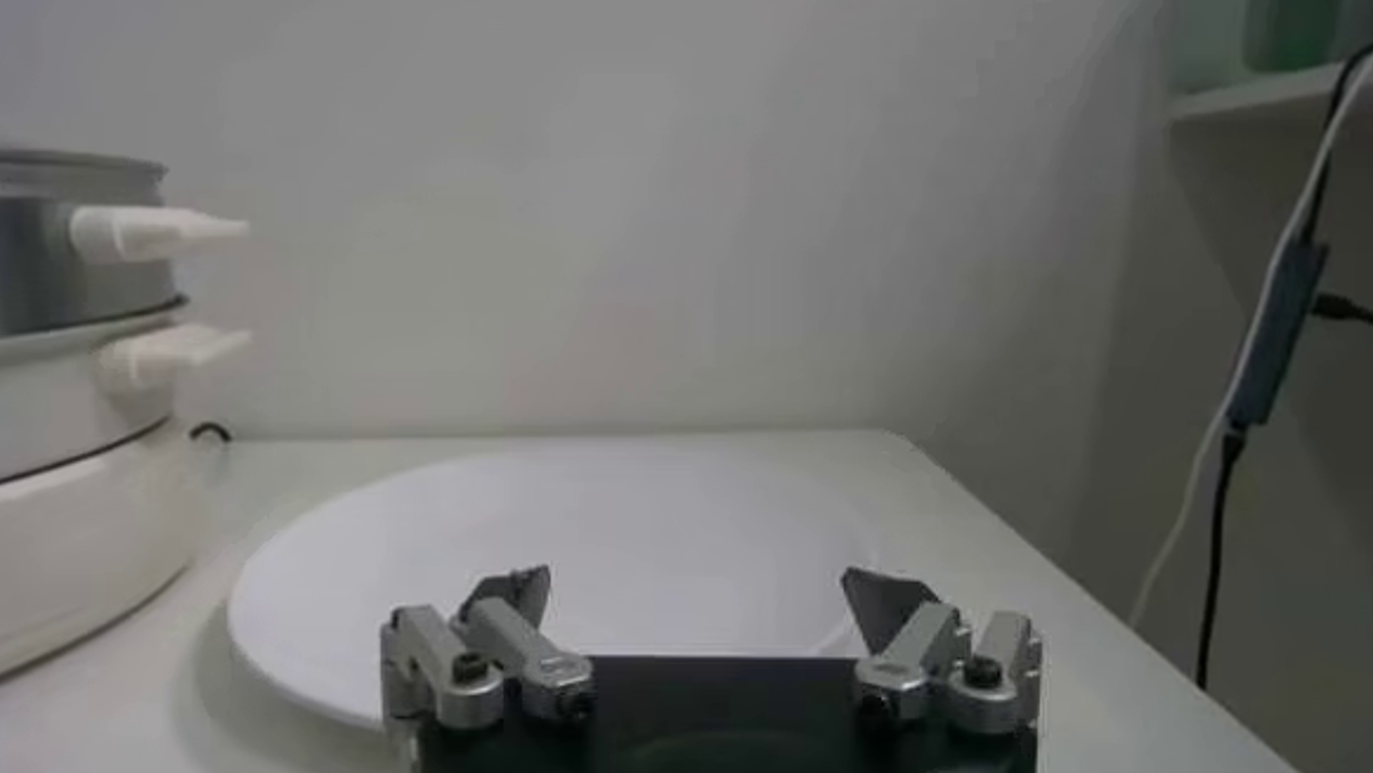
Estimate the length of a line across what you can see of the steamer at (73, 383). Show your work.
Physical span ~ 21.7 cm
Endpoints: (73, 154), (73, 641)
Span in pixels = 641 - 154 = 487 px
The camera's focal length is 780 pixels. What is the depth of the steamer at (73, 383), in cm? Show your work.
Distance from the camera = focal length * physical span / span in pixels = 780 * 21.7 / 487 = 34.8 cm
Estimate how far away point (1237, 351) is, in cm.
69.9
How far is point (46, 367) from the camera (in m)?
0.323
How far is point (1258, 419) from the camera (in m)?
0.515
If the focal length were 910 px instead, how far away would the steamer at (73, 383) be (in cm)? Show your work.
Distance from the camera = focal length * physical span / span in pixels = 910 * 21.7 / 487 = 40.5 cm
